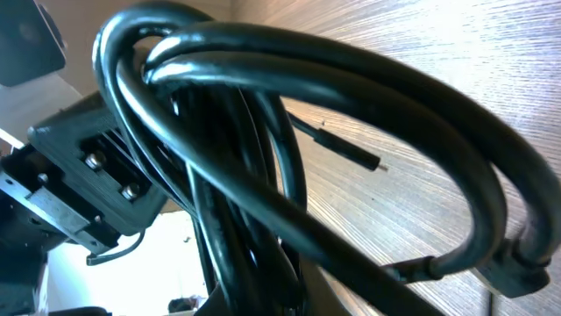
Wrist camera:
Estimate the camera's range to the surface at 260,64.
Its depth is about 2.3 inches.

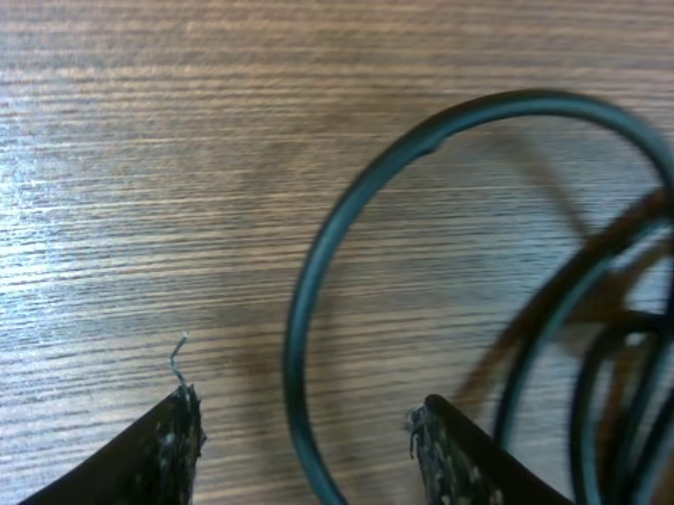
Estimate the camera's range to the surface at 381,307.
Its depth is about 4.9 inches.

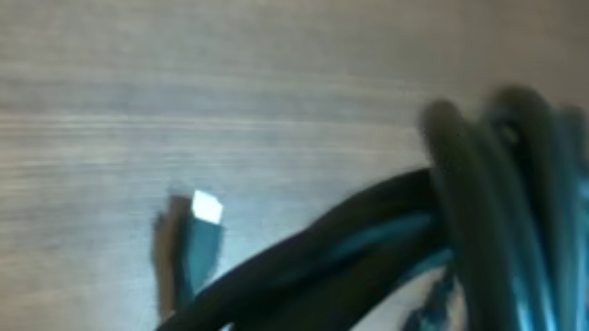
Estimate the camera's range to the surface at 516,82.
Its depth is about 18.8 inches.

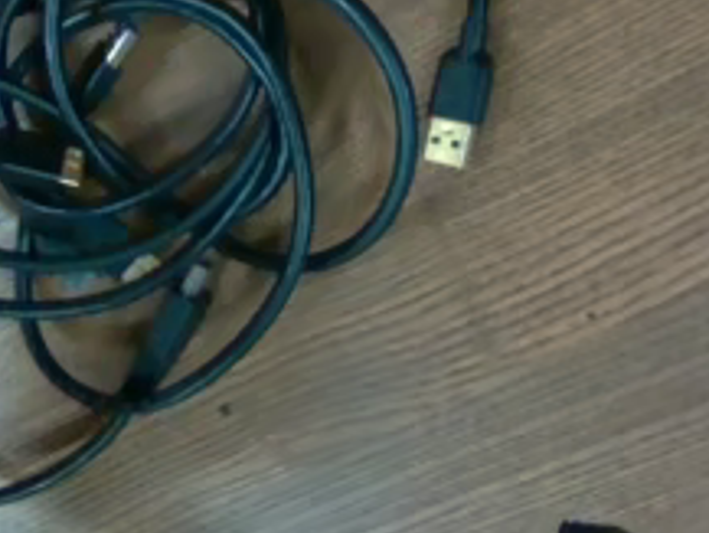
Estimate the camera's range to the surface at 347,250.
Its depth is about 12.1 inches.

